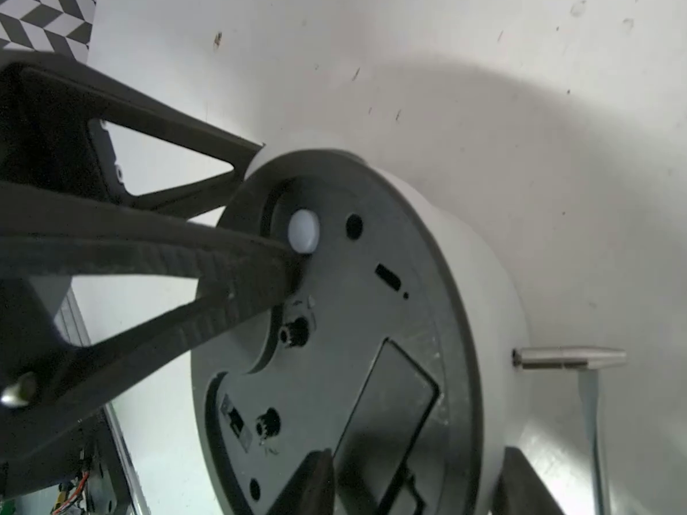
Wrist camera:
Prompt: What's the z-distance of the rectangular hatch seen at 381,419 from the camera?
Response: The depth is 9.2cm.

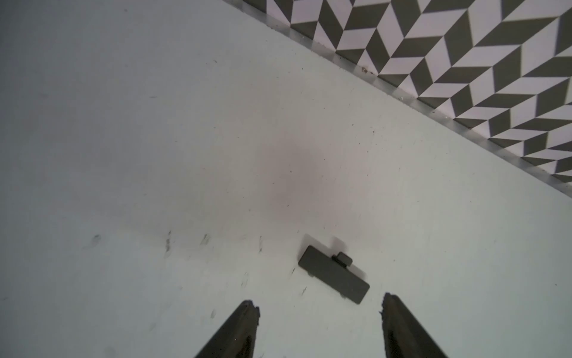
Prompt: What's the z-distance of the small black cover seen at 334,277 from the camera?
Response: The depth is 17.2cm.

